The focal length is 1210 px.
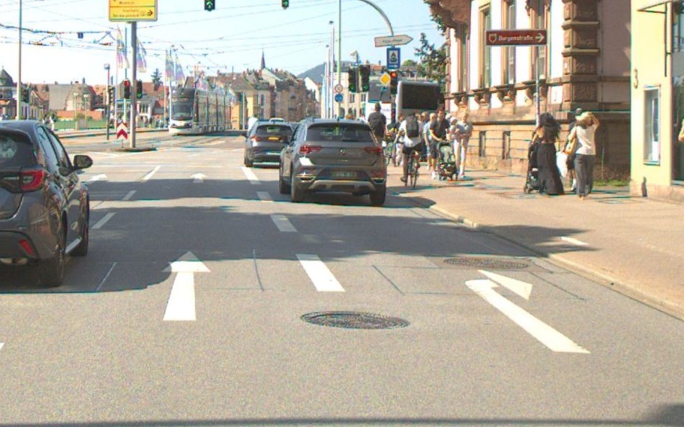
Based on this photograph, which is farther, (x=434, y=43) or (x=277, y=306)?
(x=434, y=43)

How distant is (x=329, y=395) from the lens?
22.0 ft

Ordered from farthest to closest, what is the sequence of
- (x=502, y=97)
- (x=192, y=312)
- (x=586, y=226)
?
1. (x=502, y=97)
2. (x=586, y=226)
3. (x=192, y=312)

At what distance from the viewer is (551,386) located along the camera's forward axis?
7270mm

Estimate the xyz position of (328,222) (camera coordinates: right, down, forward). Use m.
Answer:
(-0.22, 0.12, 18.35)

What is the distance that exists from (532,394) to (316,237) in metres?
8.98

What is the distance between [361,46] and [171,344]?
36.8 m

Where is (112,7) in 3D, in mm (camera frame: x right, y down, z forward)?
(-10738, -9201, 55817)

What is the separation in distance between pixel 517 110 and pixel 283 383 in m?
28.2

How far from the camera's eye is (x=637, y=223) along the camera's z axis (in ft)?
59.0

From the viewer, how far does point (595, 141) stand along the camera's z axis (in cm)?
2399

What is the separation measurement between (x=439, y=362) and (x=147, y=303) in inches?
113

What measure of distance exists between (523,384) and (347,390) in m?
1.14

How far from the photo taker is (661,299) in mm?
11447

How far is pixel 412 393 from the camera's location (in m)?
6.86

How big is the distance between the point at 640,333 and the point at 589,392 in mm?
2370

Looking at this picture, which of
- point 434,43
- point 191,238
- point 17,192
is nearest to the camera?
point 17,192

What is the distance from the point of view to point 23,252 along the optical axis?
10.1 m

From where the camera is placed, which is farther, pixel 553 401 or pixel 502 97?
pixel 502 97

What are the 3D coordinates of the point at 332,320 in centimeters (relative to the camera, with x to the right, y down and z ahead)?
(-7, 76, 923)

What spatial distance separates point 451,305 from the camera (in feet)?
33.8

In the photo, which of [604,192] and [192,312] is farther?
[604,192]

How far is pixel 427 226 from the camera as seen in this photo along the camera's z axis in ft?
59.0
